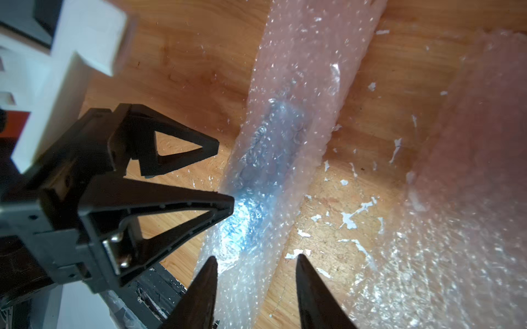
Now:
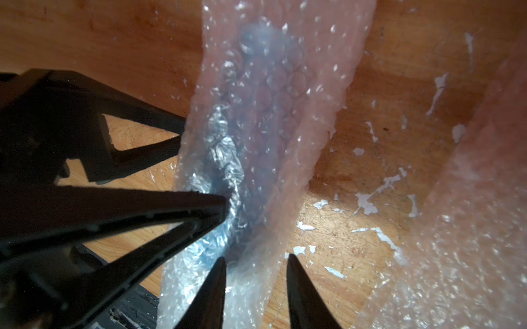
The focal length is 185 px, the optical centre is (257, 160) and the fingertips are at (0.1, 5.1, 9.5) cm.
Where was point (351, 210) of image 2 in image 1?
[338, 224]
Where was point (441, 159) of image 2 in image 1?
[399, 194]
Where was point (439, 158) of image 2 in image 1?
[398, 192]
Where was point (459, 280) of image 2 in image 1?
[410, 283]
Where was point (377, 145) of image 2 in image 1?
[356, 179]
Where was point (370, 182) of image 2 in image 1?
[352, 205]
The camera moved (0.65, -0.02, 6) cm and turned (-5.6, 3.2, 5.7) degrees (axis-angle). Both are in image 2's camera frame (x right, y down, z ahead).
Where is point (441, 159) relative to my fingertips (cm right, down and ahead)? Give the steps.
In image 1: (399, 194)
Lens distortion: small
Without the rotation = (399, 194) rotated by (5.6, -3.2, -5.7) degrees = (384, 162)
Shift in x = 384 - 441 = -57 px
Pixels from centre = 384 - 257 = 127 px
Depth = (focal length · move right - pixels from centre · move ahead) / shift = (185 · 0.65 - 127 · 6) / (-57) = (120.25 - 762) / (-57) = -641.75 / (-57) = 11.3 cm
Right of the camera = (x - centre x) · depth / focal length = (441 - 257) · 11.3 / 185 = 11.2 cm
Down from the camera = (y - centre y) · depth / focal length = (159 - 160) · 11.3 / 185 = -0.1 cm
From the fingertips = (right, down, depth) - fingertips = (11.2, -0.1, 11.3) - (0.1, 5.1, 9.5) = (11.1, -5.2, 1.8) cm
Between the fingers? no
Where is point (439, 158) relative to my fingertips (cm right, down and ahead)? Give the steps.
In image 1: (398, 192)
Lens distortion: small
Without the rotation = (398, 192) rotated by (5.6, -3.2, -5.7) degrees = (383, 160)
Shift in x = 383 - 439 = -56 px
Pixels from centre = 383 - 257 = 126 px
Depth = (focal length · move right - pixels from centre · move ahead) / shift = (185 · 0.65 - 126 · 6) / (-56) = (120.25 - 756) / (-56) = -635.75 / (-56) = 11.4 cm
Right of the camera = (x - centre x) · depth / focal length = (439 - 257) · 11.4 / 185 = 11.2 cm
Down from the camera = (y - centre y) · depth / focal length = (158 - 160) · 11.4 / 185 = -0.1 cm
From the fingertips = (right, down, depth) - fingertips = (11.2, -0.1, 11.4) - (0.1, 5.1, 9.5) = (11.1, -5.2, 1.9) cm
Between the fingers? no
